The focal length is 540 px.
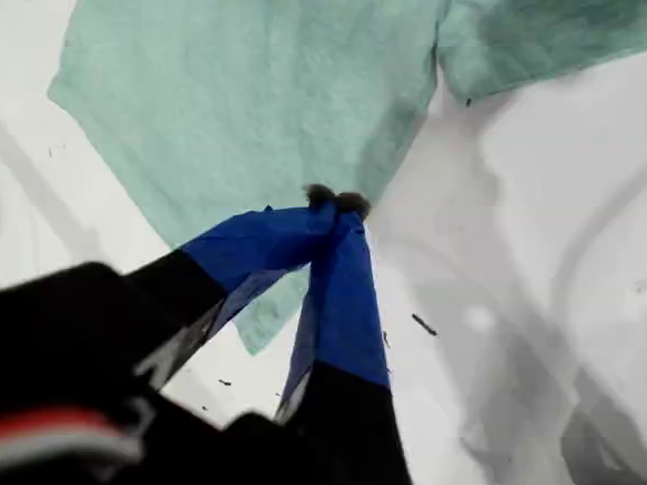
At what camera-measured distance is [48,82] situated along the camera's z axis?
0.415 meters

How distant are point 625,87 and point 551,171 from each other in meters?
0.042

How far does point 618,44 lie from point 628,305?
0.343ft

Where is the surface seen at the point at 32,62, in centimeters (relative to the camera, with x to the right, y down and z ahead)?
(-22.3, -13.8, 42.0)

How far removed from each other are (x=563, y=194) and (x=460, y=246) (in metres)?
0.051

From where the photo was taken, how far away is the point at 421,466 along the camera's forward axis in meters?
0.300

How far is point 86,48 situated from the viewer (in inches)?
14.76

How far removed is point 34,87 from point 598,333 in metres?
0.422

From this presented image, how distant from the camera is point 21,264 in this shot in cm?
49.1

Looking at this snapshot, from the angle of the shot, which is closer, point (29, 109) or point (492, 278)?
point (492, 278)

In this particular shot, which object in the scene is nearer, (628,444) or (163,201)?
(628,444)

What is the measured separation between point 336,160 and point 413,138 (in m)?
0.042

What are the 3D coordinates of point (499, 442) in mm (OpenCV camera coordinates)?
(87, 98, 270)

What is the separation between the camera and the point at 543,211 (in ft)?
0.786

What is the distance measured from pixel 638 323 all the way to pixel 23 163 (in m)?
0.454

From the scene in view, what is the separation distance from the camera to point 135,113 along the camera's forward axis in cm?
36.5

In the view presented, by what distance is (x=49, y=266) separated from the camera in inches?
18.43

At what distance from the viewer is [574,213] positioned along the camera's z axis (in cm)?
23.3

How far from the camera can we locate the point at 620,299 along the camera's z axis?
23.0 cm

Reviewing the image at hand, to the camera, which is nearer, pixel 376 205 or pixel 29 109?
pixel 376 205

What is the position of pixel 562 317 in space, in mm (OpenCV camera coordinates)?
(106, 34, 245)
